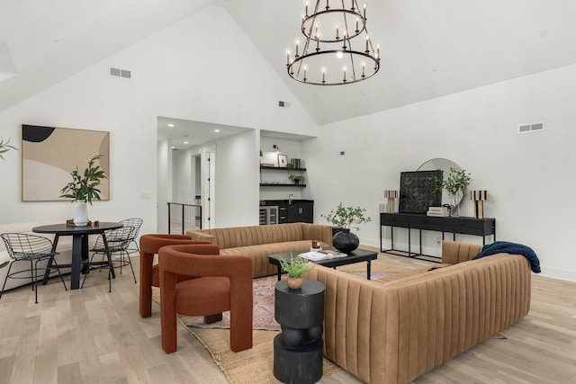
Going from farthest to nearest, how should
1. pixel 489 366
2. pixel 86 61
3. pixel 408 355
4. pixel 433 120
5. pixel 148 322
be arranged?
1. pixel 433 120
2. pixel 86 61
3. pixel 148 322
4. pixel 489 366
5. pixel 408 355

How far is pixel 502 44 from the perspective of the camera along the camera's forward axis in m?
4.92

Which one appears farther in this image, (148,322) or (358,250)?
(358,250)

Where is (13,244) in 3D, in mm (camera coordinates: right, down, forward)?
(-3534, 671, 4234)

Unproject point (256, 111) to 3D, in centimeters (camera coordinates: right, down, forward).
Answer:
(-76, -190, 782)

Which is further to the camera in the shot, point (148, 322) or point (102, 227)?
point (102, 227)

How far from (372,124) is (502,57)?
295 centimetres

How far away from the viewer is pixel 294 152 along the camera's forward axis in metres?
9.66

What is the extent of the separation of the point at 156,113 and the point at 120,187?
158 centimetres

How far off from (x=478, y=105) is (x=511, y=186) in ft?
4.97

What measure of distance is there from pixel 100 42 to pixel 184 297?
4.37m

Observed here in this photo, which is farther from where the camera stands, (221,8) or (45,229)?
(221,8)

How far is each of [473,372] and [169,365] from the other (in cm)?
218

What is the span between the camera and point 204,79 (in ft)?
23.0

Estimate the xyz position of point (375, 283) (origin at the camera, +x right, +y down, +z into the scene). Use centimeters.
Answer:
(55, 58, 208)

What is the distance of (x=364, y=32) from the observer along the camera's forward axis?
19.4 feet

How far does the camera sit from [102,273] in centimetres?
499

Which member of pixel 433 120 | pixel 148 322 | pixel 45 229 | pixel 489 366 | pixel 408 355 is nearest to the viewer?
pixel 408 355

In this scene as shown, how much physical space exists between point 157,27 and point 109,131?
214 centimetres

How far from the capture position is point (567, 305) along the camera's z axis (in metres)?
3.73

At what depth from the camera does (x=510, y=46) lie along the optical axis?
4.88 metres

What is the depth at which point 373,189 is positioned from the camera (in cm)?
762

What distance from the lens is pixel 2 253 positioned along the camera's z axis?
425cm
